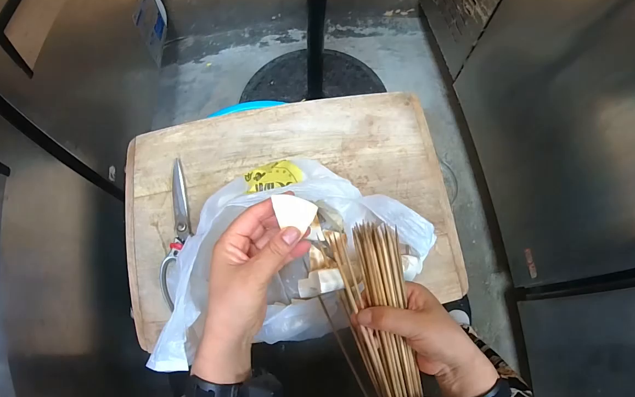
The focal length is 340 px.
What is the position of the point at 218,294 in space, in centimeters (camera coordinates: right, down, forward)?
(-8.5, 7.9, 26.8)

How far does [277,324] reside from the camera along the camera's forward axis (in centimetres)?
37.6

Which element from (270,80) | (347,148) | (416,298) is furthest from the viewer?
(270,80)

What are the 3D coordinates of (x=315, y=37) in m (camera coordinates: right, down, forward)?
(-0.013, -0.329, 0.640)

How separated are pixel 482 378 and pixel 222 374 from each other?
23.4 centimetres

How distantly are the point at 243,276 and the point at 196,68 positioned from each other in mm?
930

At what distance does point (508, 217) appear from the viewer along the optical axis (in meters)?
0.669

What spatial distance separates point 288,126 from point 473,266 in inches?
24.12

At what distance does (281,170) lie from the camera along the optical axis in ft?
1.333

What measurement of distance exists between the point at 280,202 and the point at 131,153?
351 millimetres

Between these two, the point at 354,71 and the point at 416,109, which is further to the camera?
the point at 354,71

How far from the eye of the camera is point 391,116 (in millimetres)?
510

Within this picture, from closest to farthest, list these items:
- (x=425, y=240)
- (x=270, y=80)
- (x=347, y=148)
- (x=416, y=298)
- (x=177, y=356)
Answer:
(x=177, y=356) → (x=416, y=298) → (x=425, y=240) → (x=347, y=148) → (x=270, y=80)

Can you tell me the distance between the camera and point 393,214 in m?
0.400

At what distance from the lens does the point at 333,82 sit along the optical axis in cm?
92.9

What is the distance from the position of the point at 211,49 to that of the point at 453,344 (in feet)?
3.490

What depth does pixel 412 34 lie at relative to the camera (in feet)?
3.428

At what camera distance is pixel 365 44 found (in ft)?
3.385

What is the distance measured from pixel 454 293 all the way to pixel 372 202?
178 millimetres

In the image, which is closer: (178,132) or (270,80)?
(178,132)

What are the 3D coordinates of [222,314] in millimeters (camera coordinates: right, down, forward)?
(-81, 94, 261)

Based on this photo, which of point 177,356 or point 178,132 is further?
point 178,132

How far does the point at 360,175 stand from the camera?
48.3 centimetres
